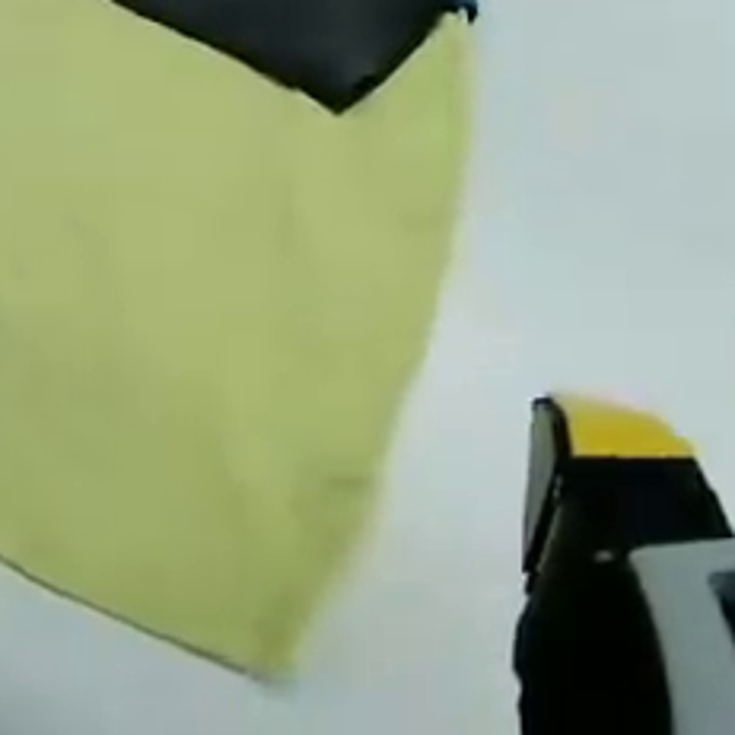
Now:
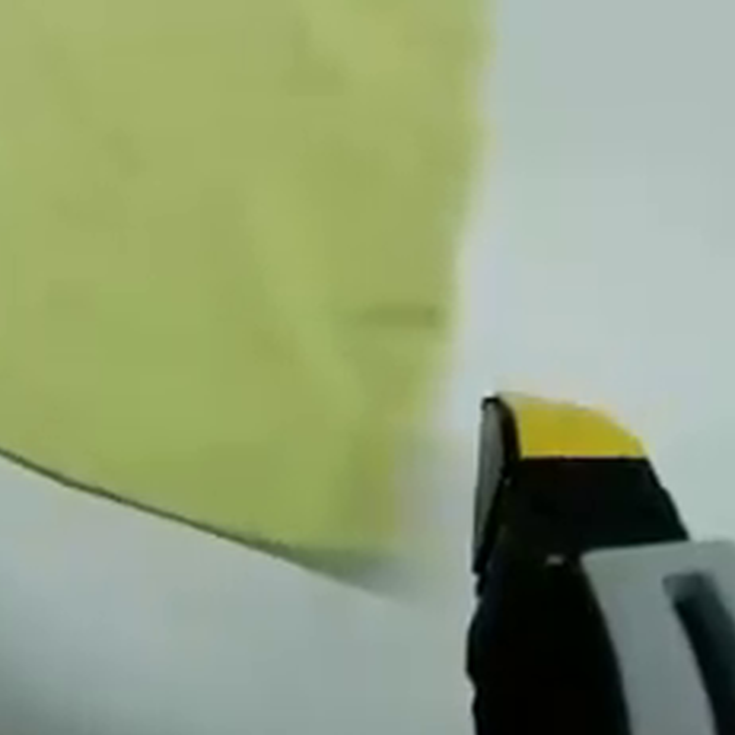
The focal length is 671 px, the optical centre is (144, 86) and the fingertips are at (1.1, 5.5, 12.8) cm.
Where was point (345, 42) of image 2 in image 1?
[326, 220]
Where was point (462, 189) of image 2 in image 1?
[417, 364]
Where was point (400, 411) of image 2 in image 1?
[332, 557]
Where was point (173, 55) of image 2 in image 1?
[165, 213]
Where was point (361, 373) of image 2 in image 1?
[301, 522]
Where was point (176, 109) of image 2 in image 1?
[163, 266]
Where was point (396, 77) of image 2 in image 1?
[369, 260]
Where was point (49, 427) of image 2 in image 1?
[16, 527]
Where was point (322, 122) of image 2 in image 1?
[295, 295]
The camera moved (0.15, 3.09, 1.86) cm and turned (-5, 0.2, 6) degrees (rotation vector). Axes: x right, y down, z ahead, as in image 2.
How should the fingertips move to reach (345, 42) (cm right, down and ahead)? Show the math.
Match in image 1: (326, 220)
Lens distortion: small
Corrected for the turn = (326, 220) rotated by (5, -0.2, -6) degrees = (331, 141)
Shift in y = 141 - 42 = 99 px
Pixels from centre = 141 - 86 = 55 px
Depth = (focal length * move down - pixels from centre * move ahead) / shift = (671 * 3.09 - 55 * 1.86) / 99 = (2073.39 - 102.3) / 99 = 1971.09 / 99 = 19.9 cm
Right of the camera = (x - centre x) * depth / focal length = (345 - 144) * 19.9 / 671 = 6.0 cm
Down from the camera = (y - centre y) * depth / focal length = (42 - 86) * 19.9 / 671 = -1.3 cm
From the fingertips = (right, down, depth) - fingertips = (6.0, -1.3, 19.9) - (1.1, 5.5, 12.8) = (4.9, -6.8, 7.1) cm
If I closed now, would that point be between the fingertips? no
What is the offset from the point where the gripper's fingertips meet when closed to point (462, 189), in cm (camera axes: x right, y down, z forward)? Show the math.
Match in image 1: (417, 364)
Lens distortion: too large to triangulate
Depth by eye: about 15.4 cm
Right of the camera: about 8.0 cm
Down from the camera: about 2.6 cm
From the fingertips = (right, down, depth) - fingertips = (8.0, 2.6, 15.4) - (1.1, 5.5, 12.8) = (6.9, -2.9, 2.6) cm
If I closed now, would that point be between the fingertips? no
